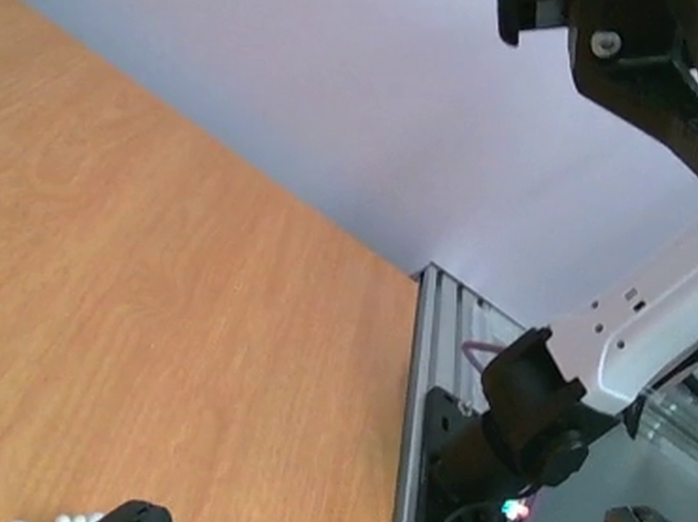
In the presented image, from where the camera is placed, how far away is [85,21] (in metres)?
0.728

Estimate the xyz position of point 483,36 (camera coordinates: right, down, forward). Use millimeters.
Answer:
(128, -211, 696)

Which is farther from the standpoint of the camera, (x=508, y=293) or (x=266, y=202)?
(x=508, y=293)

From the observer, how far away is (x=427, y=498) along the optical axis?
20.77 inches

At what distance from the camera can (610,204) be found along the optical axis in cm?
77.1

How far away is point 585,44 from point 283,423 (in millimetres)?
391

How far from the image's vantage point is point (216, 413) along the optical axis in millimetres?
484

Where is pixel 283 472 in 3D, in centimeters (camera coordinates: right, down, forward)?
(-4.2, 13.9, 48.3)

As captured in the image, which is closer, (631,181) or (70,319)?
(70,319)

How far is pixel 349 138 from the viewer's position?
761mm

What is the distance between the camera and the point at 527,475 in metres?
0.503

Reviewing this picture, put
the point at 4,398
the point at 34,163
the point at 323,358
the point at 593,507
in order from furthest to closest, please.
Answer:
the point at 593,507
the point at 323,358
the point at 34,163
the point at 4,398

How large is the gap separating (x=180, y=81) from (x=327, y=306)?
281 mm

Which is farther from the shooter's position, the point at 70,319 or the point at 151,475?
the point at 70,319

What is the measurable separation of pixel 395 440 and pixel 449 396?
8.3 centimetres

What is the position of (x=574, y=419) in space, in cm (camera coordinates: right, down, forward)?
(14.7, 10.4, 47.3)

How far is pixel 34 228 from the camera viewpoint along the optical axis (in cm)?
50.0

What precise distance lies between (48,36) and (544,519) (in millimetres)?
614

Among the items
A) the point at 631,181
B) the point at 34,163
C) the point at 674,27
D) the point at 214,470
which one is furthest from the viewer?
the point at 631,181

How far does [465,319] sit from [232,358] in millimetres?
332

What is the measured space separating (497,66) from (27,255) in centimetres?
45.5

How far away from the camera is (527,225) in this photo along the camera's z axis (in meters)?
0.794

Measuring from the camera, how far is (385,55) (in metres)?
0.715
